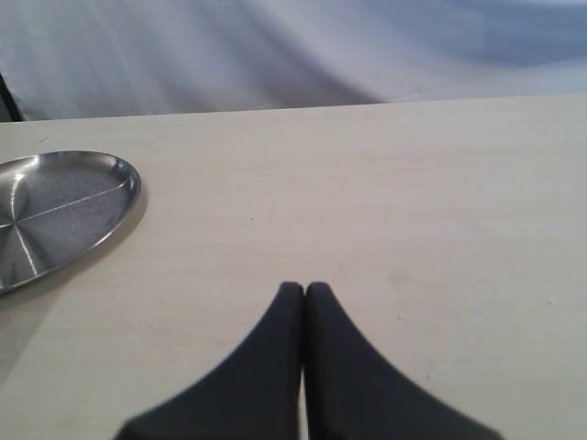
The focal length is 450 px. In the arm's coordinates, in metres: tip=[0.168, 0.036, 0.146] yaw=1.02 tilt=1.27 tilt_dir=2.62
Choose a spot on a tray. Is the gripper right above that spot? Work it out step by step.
Tray: at (55, 211)
Where the gripper would land: below the picture
Gap right in the picture ≈ -0.250 m
Gap up in the picture ≈ 0.279 m
Picture right, in the arm's axes = (cos(yaw), sin(yaw)) = (cos(1.02), sin(1.02)) = (0.523, 0.852)
Picture up, in the arm's axes = (-sin(yaw), cos(yaw)) = (-0.852, 0.523)
Move = gap right × picture right + gap up × picture up = -0.250 × (0.523, 0.852) + 0.279 × (-0.852, 0.523) = (-0.368, -0.067) m
Target = tip + move = (0.168, 0.036) + (-0.368, -0.067) = (-0.200, -0.031) m
Length of the move = √((-0.368)² + (-0.067)²) = 0.374 m
Lined up (within 0.02 m)? 0.374 ≥ 0.02, so no
